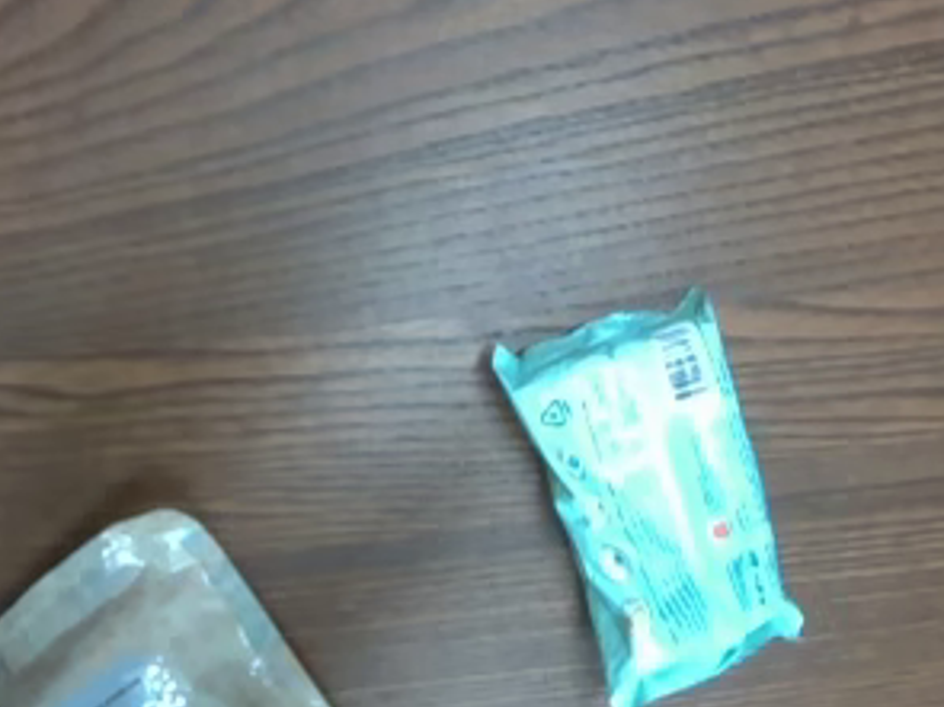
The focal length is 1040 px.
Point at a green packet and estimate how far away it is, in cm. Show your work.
Position in the image: (622, 388)
Edges: (597, 322), (719, 672)
Apparent size = sqrt((719 - 597)^2 + (672 - 322)^2) = 371 px
Physical size ≈ 12.6 cm
Depth = focal length * physical size / apparent size = 1040 * 12.6 / 371 = 35.3 cm
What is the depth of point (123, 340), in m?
0.337
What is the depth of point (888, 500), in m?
0.395
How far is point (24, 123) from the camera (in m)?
0.329
